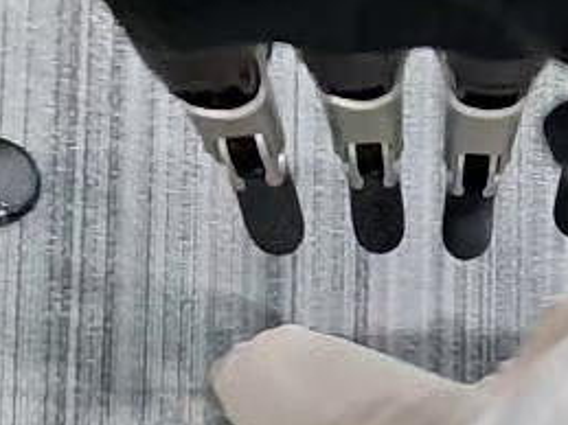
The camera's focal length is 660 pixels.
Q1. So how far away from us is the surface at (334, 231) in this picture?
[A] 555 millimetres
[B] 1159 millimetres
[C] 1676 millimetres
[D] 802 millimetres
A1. [A] 555 millimetres

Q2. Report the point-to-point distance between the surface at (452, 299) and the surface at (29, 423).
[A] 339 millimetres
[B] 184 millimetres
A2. [A] 339 millimetres

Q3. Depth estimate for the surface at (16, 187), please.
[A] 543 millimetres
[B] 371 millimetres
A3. [A] 543 millimetres

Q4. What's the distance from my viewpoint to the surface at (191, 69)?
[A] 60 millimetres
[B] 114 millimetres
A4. [B] 114 millimetres

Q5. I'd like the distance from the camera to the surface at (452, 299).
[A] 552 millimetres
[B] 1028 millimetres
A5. [A] 552 millimetres

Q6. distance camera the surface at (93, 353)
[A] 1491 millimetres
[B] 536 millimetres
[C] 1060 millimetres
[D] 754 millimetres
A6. [B] 536 millimetres

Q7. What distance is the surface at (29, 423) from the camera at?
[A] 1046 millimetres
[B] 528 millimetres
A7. [B] 528 millimetres

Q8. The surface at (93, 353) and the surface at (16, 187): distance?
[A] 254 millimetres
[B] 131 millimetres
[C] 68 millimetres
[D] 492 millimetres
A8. [B] 131 millimetres

